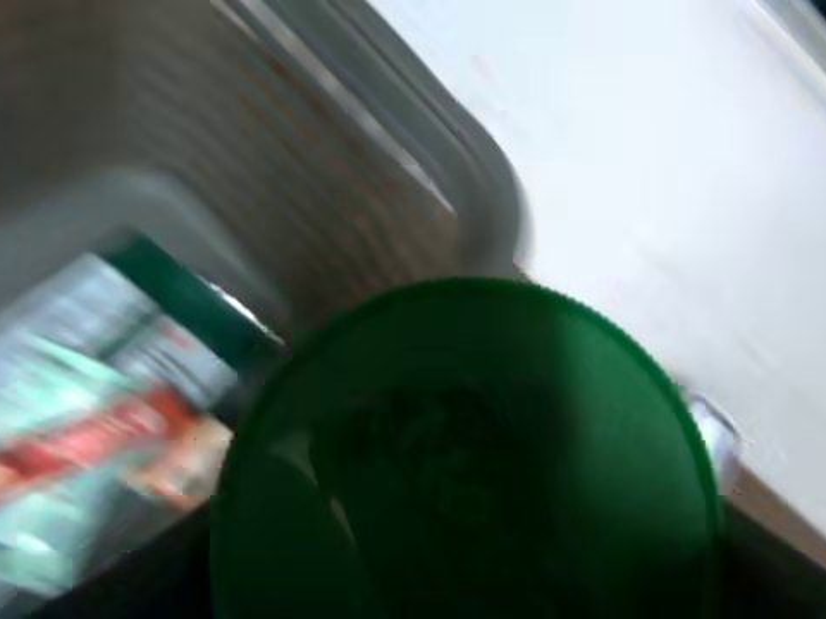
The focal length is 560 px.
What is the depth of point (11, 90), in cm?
33.1
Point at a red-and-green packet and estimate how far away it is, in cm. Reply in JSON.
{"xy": [62, 437], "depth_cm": 34.6}
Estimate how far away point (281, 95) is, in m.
0.36
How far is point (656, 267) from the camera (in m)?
0.61
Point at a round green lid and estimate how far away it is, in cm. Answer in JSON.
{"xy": [467, 456], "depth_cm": 7.3}
